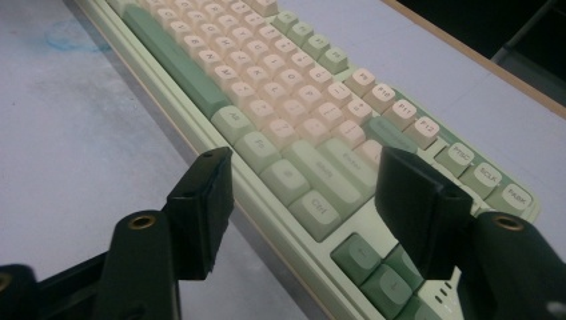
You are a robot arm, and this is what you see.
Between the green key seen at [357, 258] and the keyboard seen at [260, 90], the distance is 118 millimetres.
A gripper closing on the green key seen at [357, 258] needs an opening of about 18 millimetres.
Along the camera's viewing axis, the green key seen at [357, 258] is 132 millimetres out.
